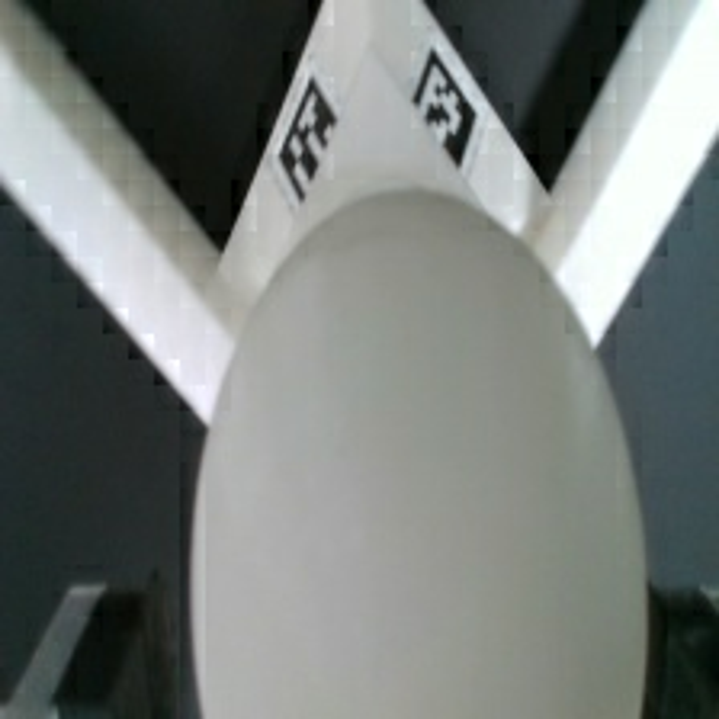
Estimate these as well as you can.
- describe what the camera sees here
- A large smooth pale grey, egg-shaped object fills the middle of the view, with white angled bars and two black-and-white coded tags behind it against a dark background.
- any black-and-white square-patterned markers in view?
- Yes, two of them
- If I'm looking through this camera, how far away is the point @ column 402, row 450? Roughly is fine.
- about 7 centimetres
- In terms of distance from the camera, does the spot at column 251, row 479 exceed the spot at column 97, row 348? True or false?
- false
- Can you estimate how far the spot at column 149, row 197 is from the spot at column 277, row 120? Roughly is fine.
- about 5 centimetres
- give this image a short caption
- Pale rounded object in front of a white frame
